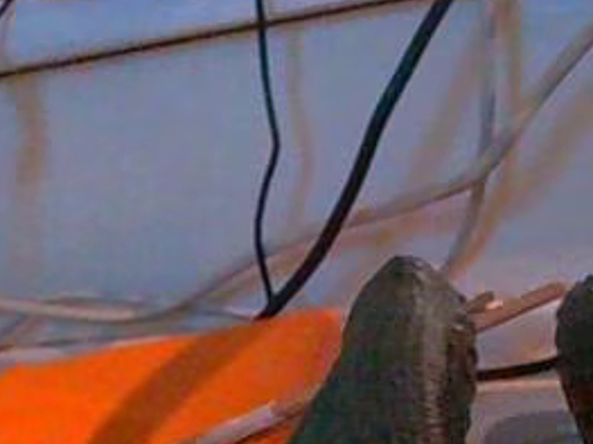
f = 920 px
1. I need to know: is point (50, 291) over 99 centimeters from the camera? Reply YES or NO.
NO
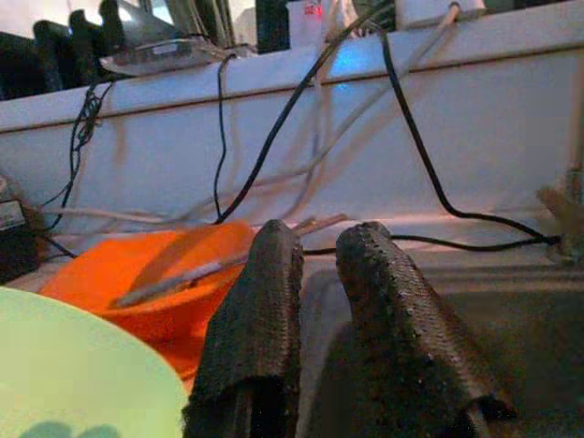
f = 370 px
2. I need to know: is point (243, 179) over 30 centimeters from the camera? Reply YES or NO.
YES
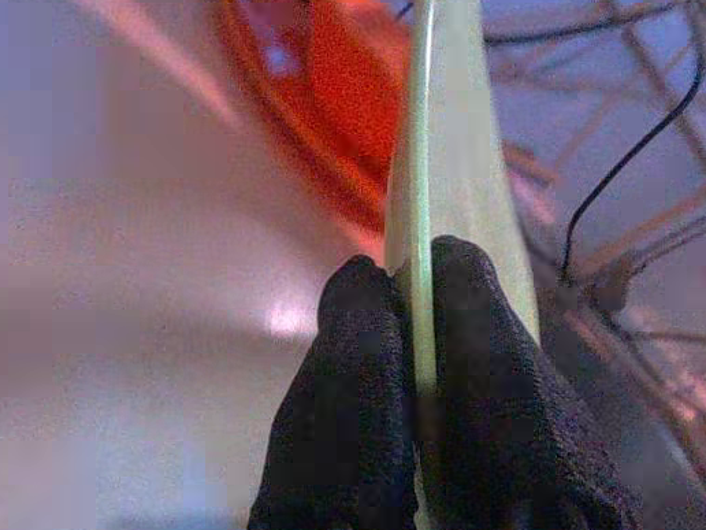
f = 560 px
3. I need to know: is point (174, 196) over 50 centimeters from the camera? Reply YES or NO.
NO
